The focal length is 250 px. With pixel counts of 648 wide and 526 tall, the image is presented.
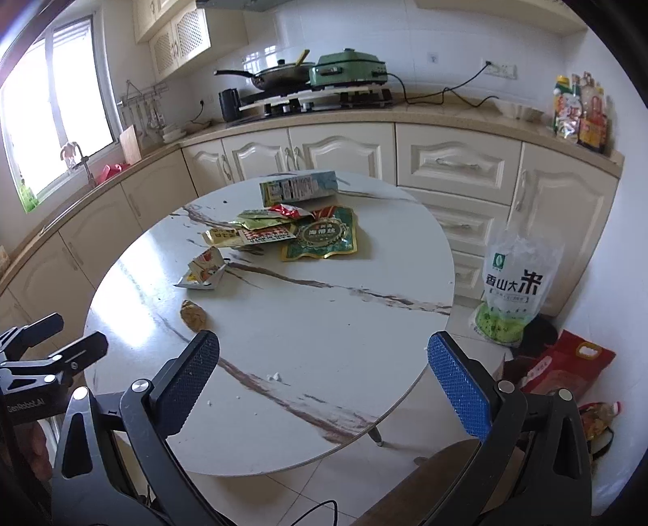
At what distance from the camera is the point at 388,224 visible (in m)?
0.331

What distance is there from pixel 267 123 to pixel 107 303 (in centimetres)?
86.2

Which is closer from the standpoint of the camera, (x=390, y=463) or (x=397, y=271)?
(x=397, y=271)

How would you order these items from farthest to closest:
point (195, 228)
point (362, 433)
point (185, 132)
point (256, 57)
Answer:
point (185, 132) → point (256, 57) → point (195, 228) → point (362, 433)

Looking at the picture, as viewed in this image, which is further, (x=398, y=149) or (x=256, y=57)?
(x=256, y=57)

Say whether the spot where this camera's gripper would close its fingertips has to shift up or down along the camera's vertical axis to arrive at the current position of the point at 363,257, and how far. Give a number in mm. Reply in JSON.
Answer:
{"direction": "up", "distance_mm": 38}

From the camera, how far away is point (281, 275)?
0.284 metres

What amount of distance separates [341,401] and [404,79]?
1381 millimetres

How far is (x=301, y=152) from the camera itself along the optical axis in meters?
0.912

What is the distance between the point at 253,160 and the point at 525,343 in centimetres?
141.0

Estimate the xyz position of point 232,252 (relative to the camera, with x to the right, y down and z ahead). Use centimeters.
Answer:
(-12.4, -1.0, 33.4)

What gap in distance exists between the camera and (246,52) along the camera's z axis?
3.994 feet

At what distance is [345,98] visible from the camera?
3.178 feet

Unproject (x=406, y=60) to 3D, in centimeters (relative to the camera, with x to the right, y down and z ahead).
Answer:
(43.0, -101.0, 90.9)

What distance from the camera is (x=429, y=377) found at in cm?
79.0

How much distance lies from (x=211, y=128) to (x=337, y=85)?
1044 mm

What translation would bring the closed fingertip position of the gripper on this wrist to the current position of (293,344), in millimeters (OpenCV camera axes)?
(-26, 38, 82)

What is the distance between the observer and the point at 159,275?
322 millimetres

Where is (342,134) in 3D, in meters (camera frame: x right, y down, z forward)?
(0.073, -0.431, 0.788)

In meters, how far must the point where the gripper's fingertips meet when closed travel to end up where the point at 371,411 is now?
0.085

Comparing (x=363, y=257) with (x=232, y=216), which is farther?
(x=232, y=216)

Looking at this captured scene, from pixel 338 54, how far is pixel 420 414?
52.20 inches

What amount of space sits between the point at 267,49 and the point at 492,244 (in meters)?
1.668

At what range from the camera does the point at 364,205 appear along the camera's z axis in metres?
0.380

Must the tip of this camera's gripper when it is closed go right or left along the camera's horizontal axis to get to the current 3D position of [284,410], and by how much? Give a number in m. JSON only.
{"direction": "left", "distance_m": 0.029}

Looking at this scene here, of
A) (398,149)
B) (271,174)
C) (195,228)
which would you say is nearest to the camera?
(195,228)

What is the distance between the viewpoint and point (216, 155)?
3.748 feet
